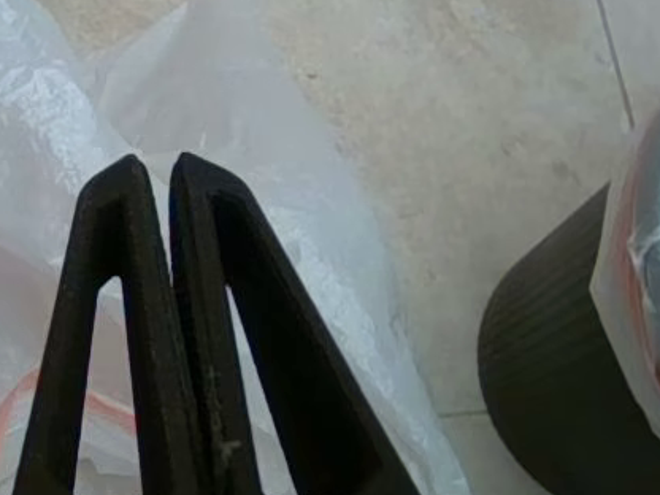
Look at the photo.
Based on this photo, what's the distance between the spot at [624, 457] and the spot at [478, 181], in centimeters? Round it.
about 25 cm
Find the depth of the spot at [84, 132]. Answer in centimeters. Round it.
about 54 cm
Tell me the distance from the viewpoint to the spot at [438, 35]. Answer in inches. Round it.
about 32 in
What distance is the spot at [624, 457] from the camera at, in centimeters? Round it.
about 60 cm
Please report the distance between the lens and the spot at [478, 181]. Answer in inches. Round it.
about 31 in
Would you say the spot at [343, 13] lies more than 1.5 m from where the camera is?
no
